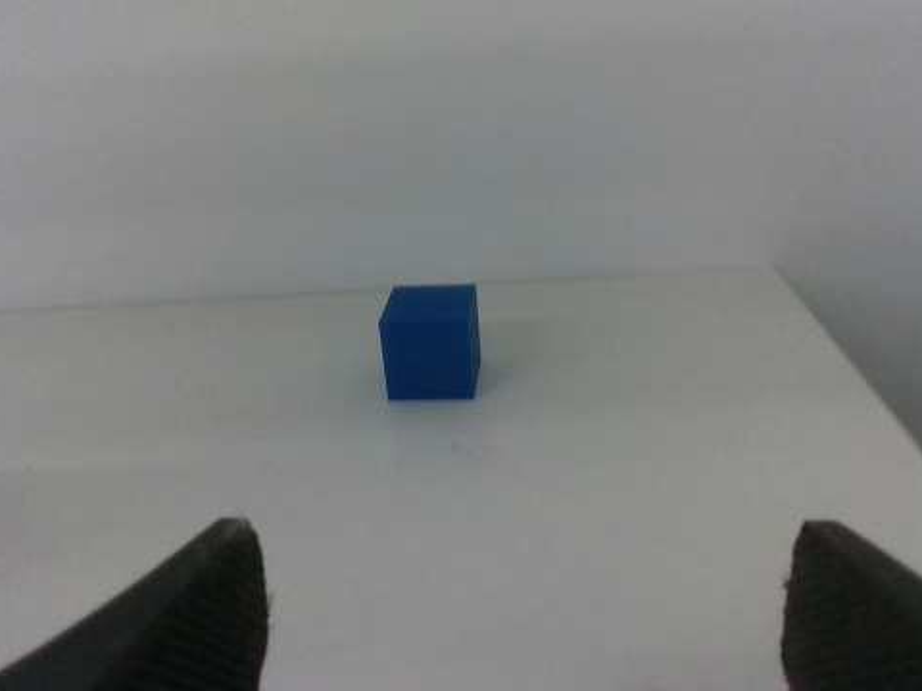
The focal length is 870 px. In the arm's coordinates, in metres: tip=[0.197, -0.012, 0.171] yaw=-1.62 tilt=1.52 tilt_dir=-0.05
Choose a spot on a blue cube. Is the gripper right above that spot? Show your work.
Blue cube: at (429, 342)
Where the gripper would land: below the picture
Offset right in the picture ~ -0.044 m
Offset up in the picture ~ 0.343 m
Picture right, in the arm's axes = (cos(yaw), sin(yaw)) = (cos(-1.62), sin(-1.62)) = (-0.049, -0.999)
Picture up, in the arm's axes = (-sin(yaw), cos(yaw)) = (0.999, -0.049)
Move = offset right * picture right + offset up * picture up = -0.044 * (-0.049, -0.999) + 0.343 * (0.999, -0.049) = (0.345, 0.027) m
Target = tip + move = (0.197, -0.012) + (0.345, 0.027) = (0.542, 0.015) m
Length of the move = sqrt(0.345**2 + 0.027**2) = 0.346 m
Lined up (within 0.02 m)? 0.346 >= 0.02, so no
